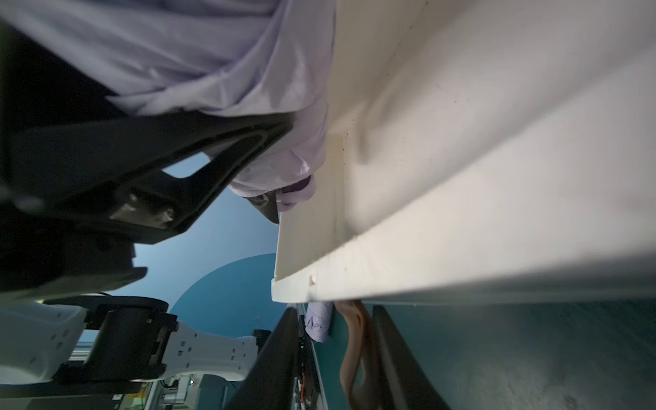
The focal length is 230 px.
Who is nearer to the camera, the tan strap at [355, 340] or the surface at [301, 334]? the tan strap at [355, 340]
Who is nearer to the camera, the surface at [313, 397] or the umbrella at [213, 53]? the umbrella at [213, 53]
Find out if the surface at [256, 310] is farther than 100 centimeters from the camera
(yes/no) no
